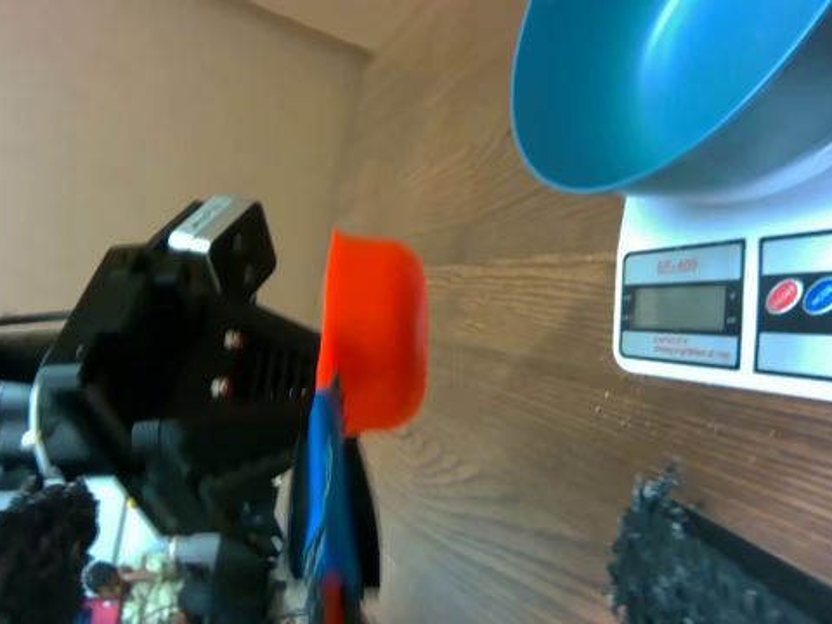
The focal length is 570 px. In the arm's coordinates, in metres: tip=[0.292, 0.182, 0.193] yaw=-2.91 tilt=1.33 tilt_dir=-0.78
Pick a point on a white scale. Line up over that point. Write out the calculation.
White scale: at (770, 297)
Where the gripper would land: (361, 515)
Error right in the image ≈ -0.016 m, after correcting for the viewing angle (in raw pixels, the point is right of the landing spot)
Error up in the image ≈ 0.102 m
Image right, in the arm's axes = (cos(yaw), sin(yaw)) = (cos(-2.91), sin(-2.91)) = (-0.973, -0.230)
Image up, in the arm's axes = (-sin(yaw), cos(yaw)) = (0.230, -0.973)
Move = error right · image right + error up · image up = -0.016 · (-0.973, -0.230) + 0.102 · (0.230, -0.973) = (0.039, -0.096) m
Goal = tip + move = (0.292, 0.182) + (0.039, -0.096) = (0.331, 0.086) m
Length of the move = √(0.039² + (-0.096)²) = 0.104 m
Lined up before moving (within 0.02 m)? 0.104 ≥ 0.02, so no
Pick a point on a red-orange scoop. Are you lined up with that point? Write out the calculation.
Red-orange scoop: at (377, 314)
Where the gripper would land: (361, 515)
Error right in the image ≈ -0.022 m, after correcting for the viewing angle (in raw pixels, the point is right of the landing spot)
Error up in the image ≈ 0.055 m
Image right, in the arm's axes = (cos(yaw), sin(yaw)) = (cos(-2.91), sin(-2.91)) = (-0.973, -0.230)
Image up, in the arm's axes = (-sin(yaw), cos(yaw)) = (0.230, -0.973)
Move = error right · image right + error up · image up = -0.022 · (-0.973, -0.230) + 0.055 · (0.230, -0.973) = (0.034, -0.048) m
Goal = tip + move = (0.292, 0.182) + (0.034, -0.048) = (0.326, 0.134) m
Length of the move = √(0.034² + (-0.048)²) = 0.059 m
Lined up (within 0.02 m)? 0.059 ≥ 0.02, so no
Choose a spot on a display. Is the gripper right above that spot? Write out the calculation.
Display: at (673, 309)
Where the gripper would land: (361, 515)
Error right in the image ≈ -0.058 m, after correcting for the viewing angle (in raw pixels, the point is right of the landing spot)
Error up in the image ≈ 0.121 m
Image right, in the arm's axes = (cos(yaw), sin(yaw)) = (cos(-2.91), sin(-2.91)) = (-0.973, -0.230)
Image up, in the arm's axes = (-sin(yaw), cos(yaw)) = (0.230, -0.973)
Move = error right · image right + error up · image up = -0.058 · (-0.973, -0.230) + 0.121 · (0.230, -0.973) = (0.084, -0.104) m
Goal = tip + move = (0.292, 0.182) + (0.084, -0.104) = (0.376, 0.078) m
Length of the move = √(0.084² + (-0.104)²) = 0.134 m
Lined up (within 0.02 m)? 0.134 ≥ 0.02, so no
